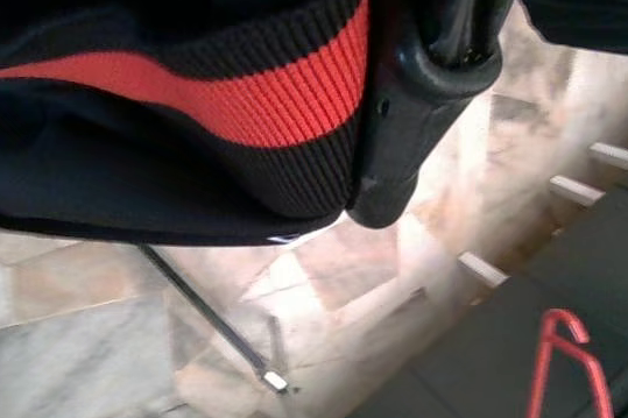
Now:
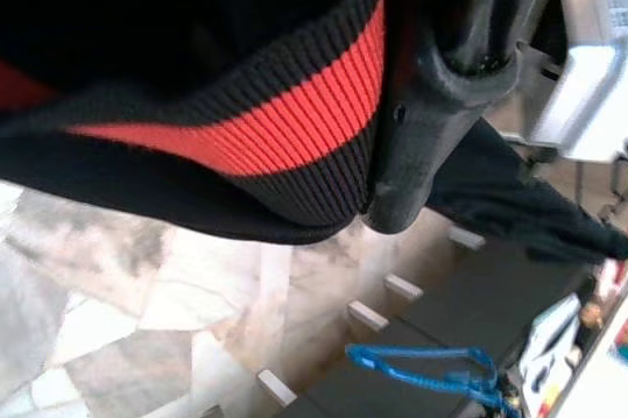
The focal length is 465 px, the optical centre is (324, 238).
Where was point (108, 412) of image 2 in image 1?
[331, 293]
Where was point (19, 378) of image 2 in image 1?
[261, 262]
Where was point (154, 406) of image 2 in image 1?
[368, 288]
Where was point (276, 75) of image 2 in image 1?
on the gripper
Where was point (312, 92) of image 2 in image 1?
moved
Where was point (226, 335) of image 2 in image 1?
[429, 217]
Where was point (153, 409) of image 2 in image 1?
[367, 290]
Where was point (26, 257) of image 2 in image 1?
hidden
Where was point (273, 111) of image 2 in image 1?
moved
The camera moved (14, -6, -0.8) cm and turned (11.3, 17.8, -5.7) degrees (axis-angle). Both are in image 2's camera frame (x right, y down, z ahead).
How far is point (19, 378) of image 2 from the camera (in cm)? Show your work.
In image 1: (261, 262)
Lens distortion: small
Corrected for the turn = (261, 262) rotated by (-11.3, -17.8, 5.7) degrees = (90, 349)
Shift in x = 90 - 19 = 71 px
Pixels from centre = 90 - 324 = -234 px
Depth = (focal length × move right - pixels from centre × move ahead) / shift = (465 × 14 - (-234) × (-0.8)) / 71 = (6510 - 187.2) / 71 = 6322.8 / 71 = 89.1 cm
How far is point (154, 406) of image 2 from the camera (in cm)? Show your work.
In image 1: (368, 288)
Lens distortion: small
Corrected for the turn = (368, 288) rotated by (-11.3, -17.8, 5.7) degrees = (210, 384)
Shift in x = 210 - 154 = 56 px
Pixels from centre = 210 - 324 = -114 px
Depth = (focal length × move right - pixels from centre × move ahead) / shift = (465 × 14 - (-114) × (-0.8)) / 56 = (6510 - 91.2) / 56 = 6418.8 / 56 = 114.6 cm
